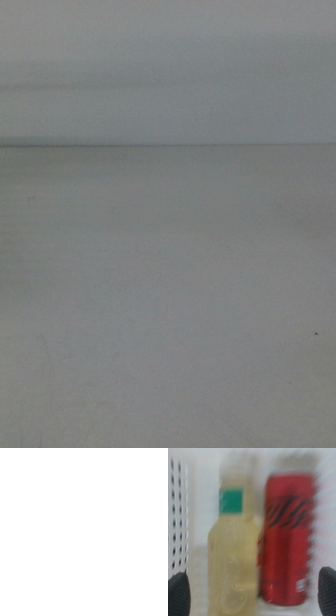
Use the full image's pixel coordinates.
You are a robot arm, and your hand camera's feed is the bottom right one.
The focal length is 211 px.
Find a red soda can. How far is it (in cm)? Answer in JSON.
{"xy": [286, 542], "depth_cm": 22.3}
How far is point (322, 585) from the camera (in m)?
0.114
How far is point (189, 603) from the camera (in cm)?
11.9
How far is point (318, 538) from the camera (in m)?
0.280
